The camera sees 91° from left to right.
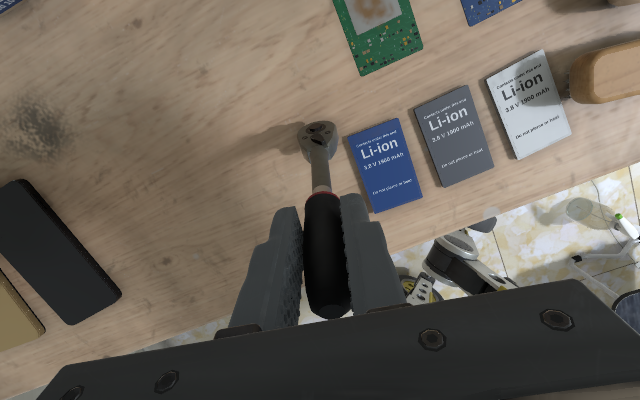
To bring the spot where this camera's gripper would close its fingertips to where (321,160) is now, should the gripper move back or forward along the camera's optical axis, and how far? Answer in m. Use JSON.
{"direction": "forward", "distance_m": 0.047}

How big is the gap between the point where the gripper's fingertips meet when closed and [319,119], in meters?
0.132

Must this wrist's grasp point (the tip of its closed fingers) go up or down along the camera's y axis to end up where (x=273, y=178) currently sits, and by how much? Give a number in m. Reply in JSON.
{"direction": "up", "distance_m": 0.028}

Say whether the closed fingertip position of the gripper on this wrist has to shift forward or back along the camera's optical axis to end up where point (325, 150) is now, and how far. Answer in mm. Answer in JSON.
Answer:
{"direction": "forward", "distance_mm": 59}

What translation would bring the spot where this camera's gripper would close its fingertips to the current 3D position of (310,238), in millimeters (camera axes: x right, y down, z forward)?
(-5, 8, -13)

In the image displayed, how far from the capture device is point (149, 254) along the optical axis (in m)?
0.305

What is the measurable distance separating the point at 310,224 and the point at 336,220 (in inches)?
0.49

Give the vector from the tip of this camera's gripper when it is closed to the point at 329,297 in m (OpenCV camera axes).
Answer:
(0.003, 0.027, -0.036)

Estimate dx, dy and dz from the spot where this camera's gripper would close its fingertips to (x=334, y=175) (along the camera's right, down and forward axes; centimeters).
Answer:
(1.2, -3.0, 12.2)

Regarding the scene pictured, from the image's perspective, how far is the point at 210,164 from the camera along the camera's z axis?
0.906ft

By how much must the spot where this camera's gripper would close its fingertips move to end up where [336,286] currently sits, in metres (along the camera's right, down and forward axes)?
(0.005, 0.024, -0.034)

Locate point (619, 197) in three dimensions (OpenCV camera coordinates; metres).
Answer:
(1.096, -0.009, 1.147)

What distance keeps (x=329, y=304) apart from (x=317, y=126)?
0.150 meters

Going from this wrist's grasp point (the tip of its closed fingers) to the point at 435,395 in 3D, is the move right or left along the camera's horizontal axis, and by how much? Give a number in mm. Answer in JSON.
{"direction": "right", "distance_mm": 16}

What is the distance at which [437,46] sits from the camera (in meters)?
0.241

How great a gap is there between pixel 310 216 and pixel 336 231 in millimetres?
18

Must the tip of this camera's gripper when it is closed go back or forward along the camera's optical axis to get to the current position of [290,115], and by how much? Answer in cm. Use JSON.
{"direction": "forward", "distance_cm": 10.9}

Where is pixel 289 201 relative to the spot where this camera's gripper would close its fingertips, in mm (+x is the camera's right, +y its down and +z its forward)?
(-28, -7, 130)

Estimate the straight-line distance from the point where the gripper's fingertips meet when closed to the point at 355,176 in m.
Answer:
0.128

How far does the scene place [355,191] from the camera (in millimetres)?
277
